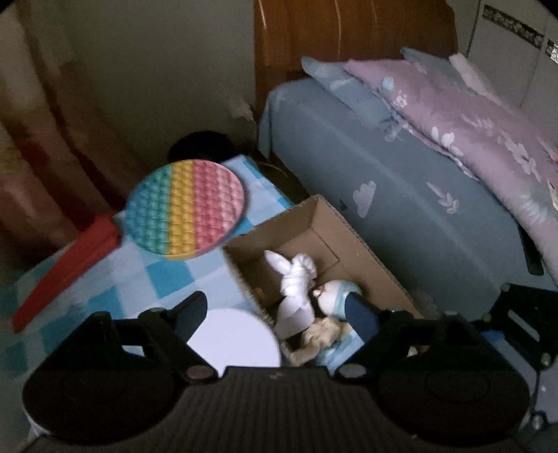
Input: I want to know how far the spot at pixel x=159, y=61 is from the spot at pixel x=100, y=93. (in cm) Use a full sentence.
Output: The distance from the spot at pixel x=159, y=61 to the spot at pixel x=100, y=93 is 24.7 cm.
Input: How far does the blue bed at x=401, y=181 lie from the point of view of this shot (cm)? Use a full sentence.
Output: Judging by eye, the blue bed at x=401, y=181 is 59.8 cm from the camera.
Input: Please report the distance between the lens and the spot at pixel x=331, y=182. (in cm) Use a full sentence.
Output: From the lens, the spot at pixel x=331, y=182 is about 82.3 cm away.
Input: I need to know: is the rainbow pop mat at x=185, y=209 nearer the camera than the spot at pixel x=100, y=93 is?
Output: Yes
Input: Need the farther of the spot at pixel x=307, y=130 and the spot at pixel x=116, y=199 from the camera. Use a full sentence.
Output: Measured from the camera, the farther of the spot at pixel x=307, y=130 and the spot at pixel x=116, y=199 is the spot at pixel x=307, y=130.
